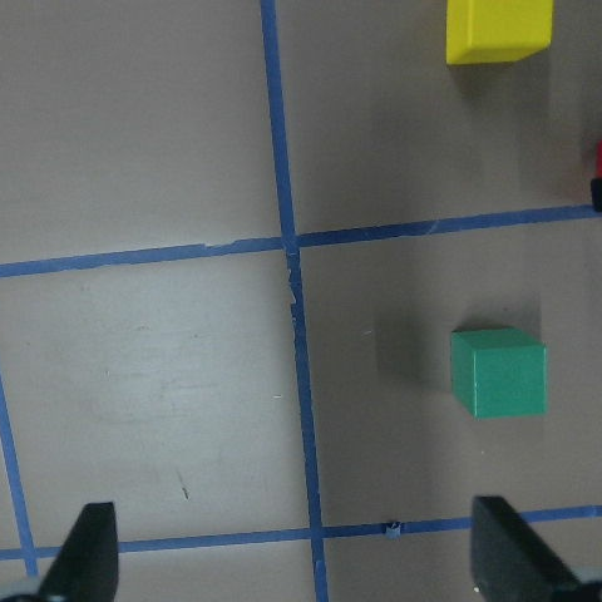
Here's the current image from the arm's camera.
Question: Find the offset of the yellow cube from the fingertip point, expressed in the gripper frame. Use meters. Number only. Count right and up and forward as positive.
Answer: (+0.131, +0.198, +0.212)

